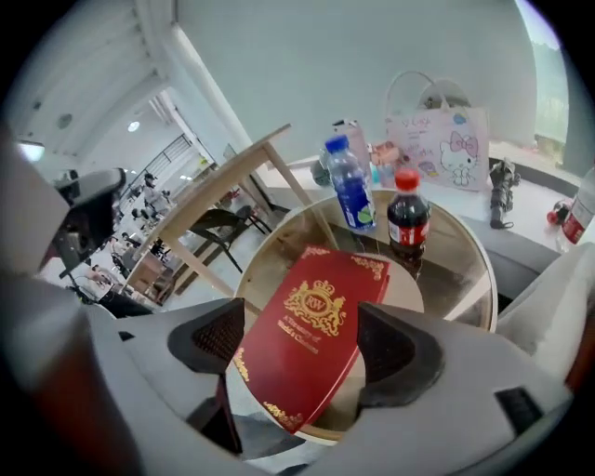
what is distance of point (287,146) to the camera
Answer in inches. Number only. 38.1
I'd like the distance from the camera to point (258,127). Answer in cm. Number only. 99.7
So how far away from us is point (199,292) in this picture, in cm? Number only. 139.9
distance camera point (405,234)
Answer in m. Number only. 0.174
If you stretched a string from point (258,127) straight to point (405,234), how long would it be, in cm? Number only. 129.2
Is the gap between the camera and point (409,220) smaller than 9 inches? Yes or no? yes
